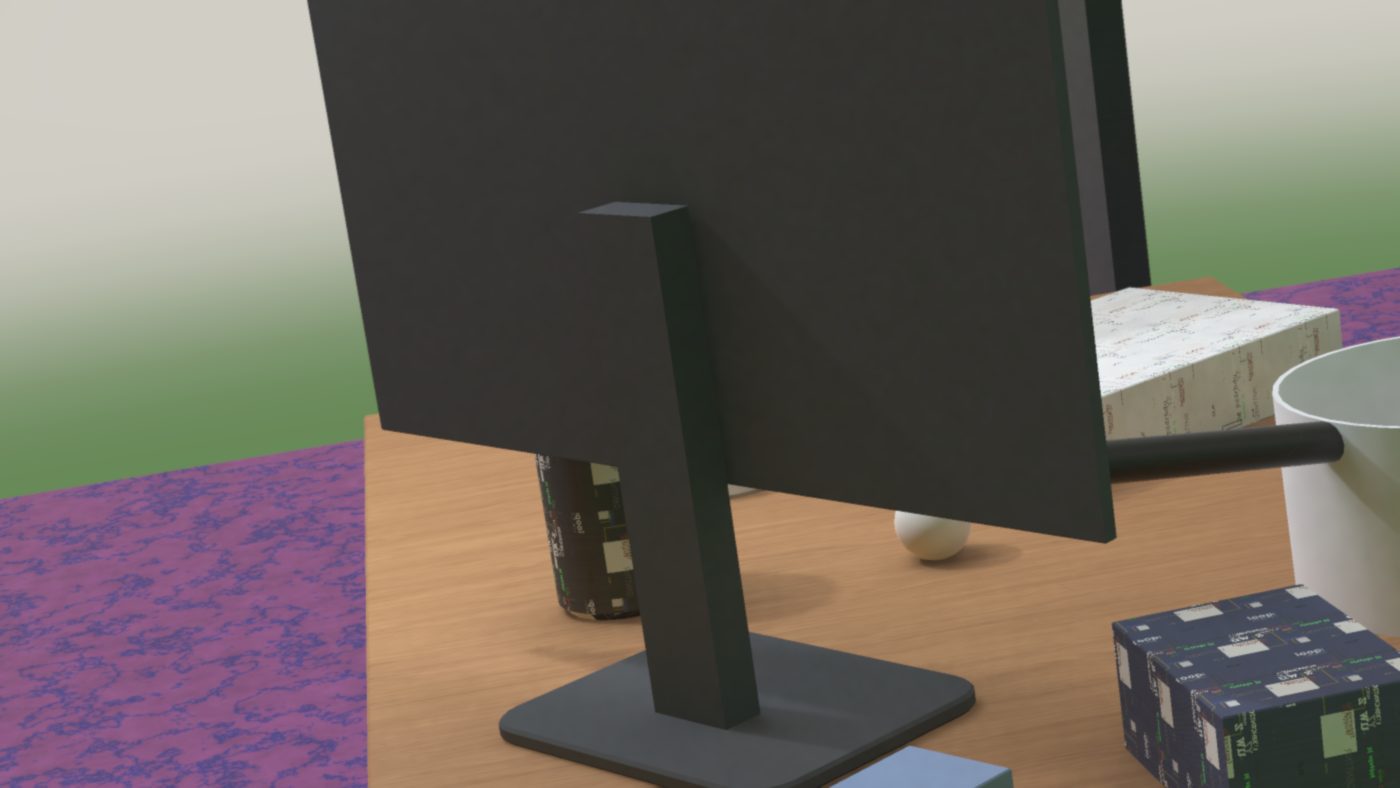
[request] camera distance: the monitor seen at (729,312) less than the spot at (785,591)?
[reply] Yes
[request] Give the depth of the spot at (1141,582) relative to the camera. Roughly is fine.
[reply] I'd estimate 160 cm.
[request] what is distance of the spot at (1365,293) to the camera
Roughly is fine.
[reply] 612 cm from the camera.
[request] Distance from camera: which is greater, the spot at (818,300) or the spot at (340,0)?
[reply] The farther one is the spot at (340,0).
